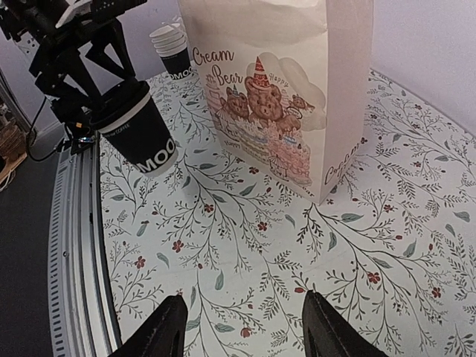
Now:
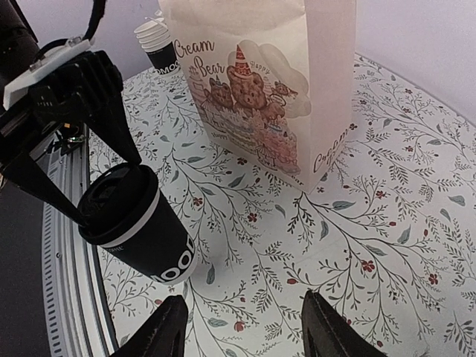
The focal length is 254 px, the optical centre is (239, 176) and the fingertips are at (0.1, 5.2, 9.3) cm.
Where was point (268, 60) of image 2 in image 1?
[288, 73]
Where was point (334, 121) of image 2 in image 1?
[347, 135]
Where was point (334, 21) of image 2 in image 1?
[353, 38]
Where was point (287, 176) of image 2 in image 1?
[298, 187]
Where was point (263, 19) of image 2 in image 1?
[285, 33]
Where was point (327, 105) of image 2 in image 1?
[342, 120]
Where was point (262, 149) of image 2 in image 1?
[275, 159]
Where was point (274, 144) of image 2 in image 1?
[288, 155]
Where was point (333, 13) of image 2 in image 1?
[352, 32]
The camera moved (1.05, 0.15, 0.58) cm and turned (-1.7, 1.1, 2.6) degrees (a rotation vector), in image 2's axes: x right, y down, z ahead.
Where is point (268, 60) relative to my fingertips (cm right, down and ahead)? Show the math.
Match in image 1: (288, 73)
Lens distortion: significant, but it mostly cancels in the depth
Corrected for the turn = (288, 73) rotated by (1.7, -1.1, -2.6) degrees = (279, 62)
Disparity in x = 279 - 268 = 11 px
Pixels from centre = 279 - 239 = 40 px
Depth = (focal length * move right - pixels from centre * move ahead) / disparity = (254 * 1.05 - 40 * 0.58) / 11 = (266.7 - 23.2) / 11 = 243.5 / 11 = 22.1 cm
Right of the camera: about 2.8 cm
Down from the camera: about -11.0 cm
From the fingertips = (right, down, depth) - fingertips = (2.8, -11.0, 22.1) - (0.1, 5.2, 9.3) = (2.7, -16.2, 12.8) cm
Would the fingertips close on that exact spot? no
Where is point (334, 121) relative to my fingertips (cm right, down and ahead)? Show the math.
Match in image 1: (347, 135)
Lens distortion: small
Corrected for the turn = (347, 135) rotated by (1.7, -1.1, -2.6) degrees = (340, 123)
Disparity in x = 340 - 334 = 6 px, too small to triangulate
Estimated depth: about 28.2 cm
Right of the camera: about 11.3 cm
Down from the camera: about -6.5 cm
From the fingertips = (right, down, depth) - fingertips = (11.3, -6.5, 28.2) - (0.1, 5.2, 9.3) = (11.2, -11.7, 18.9) cm
Would the fingertips close on that exact spot? no
